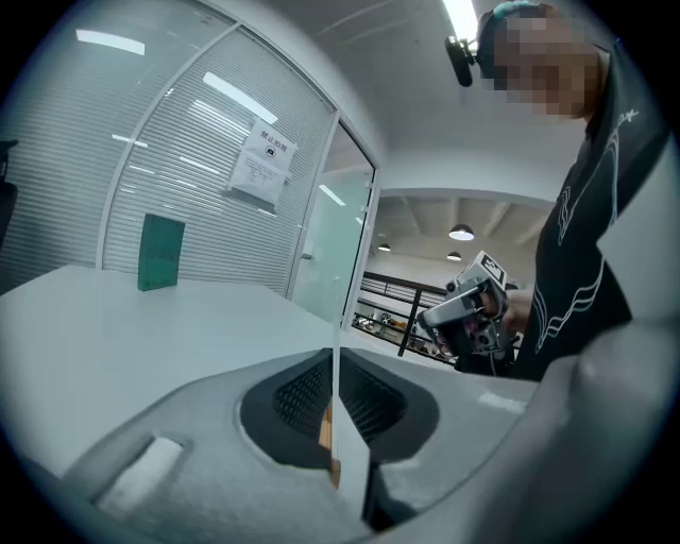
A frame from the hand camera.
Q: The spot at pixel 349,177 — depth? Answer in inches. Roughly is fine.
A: 68 in
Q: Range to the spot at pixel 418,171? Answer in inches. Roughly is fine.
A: 68 in
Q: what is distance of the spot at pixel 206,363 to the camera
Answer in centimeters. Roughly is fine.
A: 22 cm
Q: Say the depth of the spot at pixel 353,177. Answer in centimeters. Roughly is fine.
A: 178 cm
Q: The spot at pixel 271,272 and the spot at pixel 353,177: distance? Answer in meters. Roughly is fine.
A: 1.50 m
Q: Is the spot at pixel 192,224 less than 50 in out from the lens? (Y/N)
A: Y
